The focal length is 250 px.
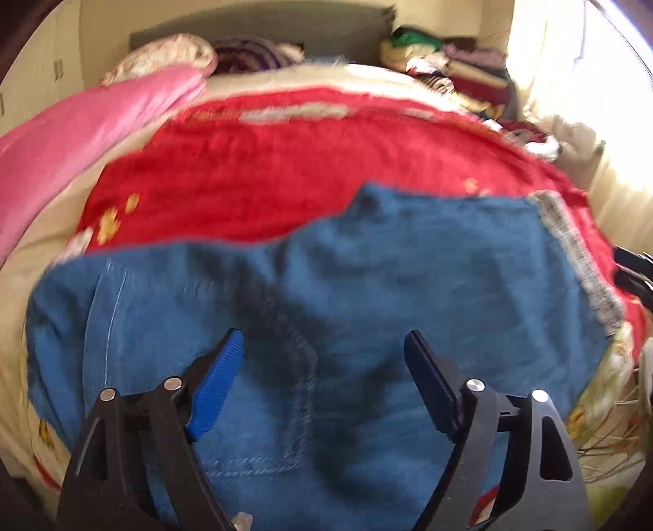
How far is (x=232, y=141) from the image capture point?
0.27m

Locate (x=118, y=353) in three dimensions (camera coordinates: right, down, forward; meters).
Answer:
(-0.097, 0.039, 0.083)

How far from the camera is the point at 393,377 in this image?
11.4cm

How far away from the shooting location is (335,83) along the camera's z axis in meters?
0.71

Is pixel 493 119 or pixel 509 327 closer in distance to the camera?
pixel 509 327

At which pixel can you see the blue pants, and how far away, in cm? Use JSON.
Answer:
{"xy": [367, 286], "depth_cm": 14.5}

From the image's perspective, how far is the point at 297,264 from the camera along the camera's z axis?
149mm

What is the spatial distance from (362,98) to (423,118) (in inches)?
6.88

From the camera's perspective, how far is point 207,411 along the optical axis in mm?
67

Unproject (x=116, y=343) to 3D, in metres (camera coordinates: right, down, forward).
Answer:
(-0.099, 0.035, 0.085)

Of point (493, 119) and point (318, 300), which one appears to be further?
point (493, 119)

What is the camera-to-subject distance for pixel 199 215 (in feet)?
0.64

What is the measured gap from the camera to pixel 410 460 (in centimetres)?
9.0

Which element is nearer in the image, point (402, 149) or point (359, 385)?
point (359, 385)

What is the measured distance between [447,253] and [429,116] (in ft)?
1.51

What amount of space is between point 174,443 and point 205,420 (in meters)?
0.02

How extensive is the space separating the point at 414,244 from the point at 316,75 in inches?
42.94

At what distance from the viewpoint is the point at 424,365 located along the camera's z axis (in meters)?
0.09
